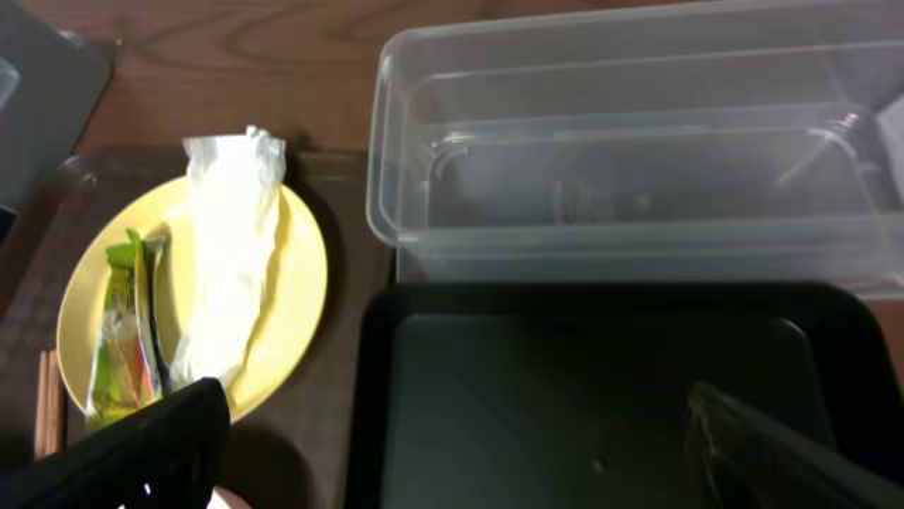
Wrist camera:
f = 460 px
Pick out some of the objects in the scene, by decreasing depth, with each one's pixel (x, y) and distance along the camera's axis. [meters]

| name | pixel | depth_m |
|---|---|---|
| clear plastic container | [725, 140] | 0.319 |
| yellow plate | [297, 273] | 0.311 |
| white plastic bag | [235, 181] | 0.307 |
| wooden chopsticks | [48, 439] | 0.288 |
| green snack packet | [126, 378] | 0.284 |
| black plastic tray | [468, 396] | 0.276 |
| brown serving tray | [291, 450] | 0.275 |

